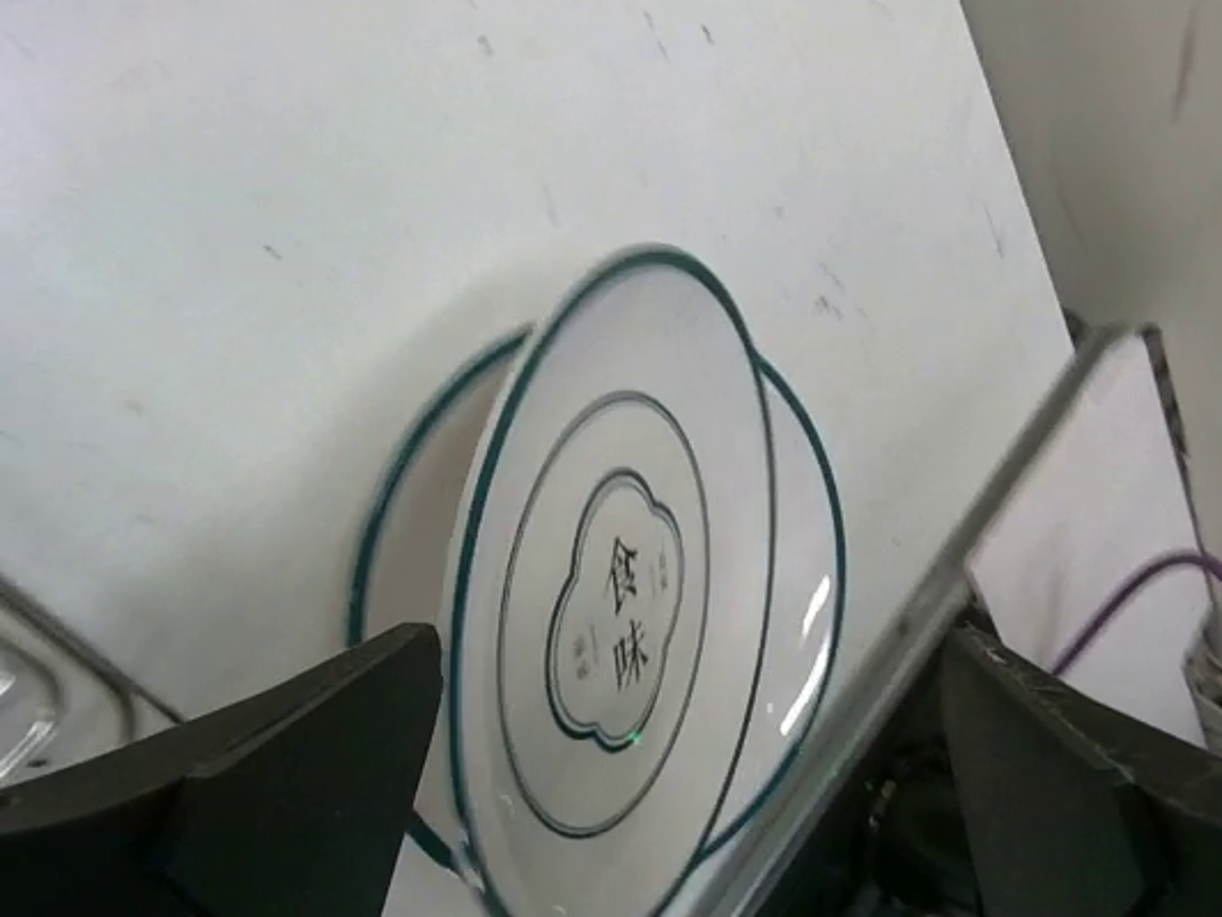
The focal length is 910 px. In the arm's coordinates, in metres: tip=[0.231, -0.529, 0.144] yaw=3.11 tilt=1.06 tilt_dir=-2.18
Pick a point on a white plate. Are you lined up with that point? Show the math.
White plate: pixel (410, 520)
Where the gripper would land if it went straight down: (388, 588)
Error right in the picture ≈ 0.005 m
Error up in the picture ≈ 0.018 m
Picture right, in the arm's axes = (cos(yaw), sin(yaw)) = (cos(3.11), sin(3.11)) = (-1.000, 0.032)
Picture up, in the arm's axes = (-sin(yaw), cos(yaw)) = (-0.032, -1.000)
Move = error right × picture right + error up × picture up = 0.005 × (-1.000, 0.032) + 0.018 × (-0.032, -1.000) = (-0.006, -0.018) m
New position = tip + move = (0.231, -0.529) + (-0.006, -0.018) = (0.225, -0.547) m
Distance to move = √((-0.006)² + (-0.018)²) = 0.019 m
Lined up (within 0.02 m)? 0.019 < 0.02, so yes
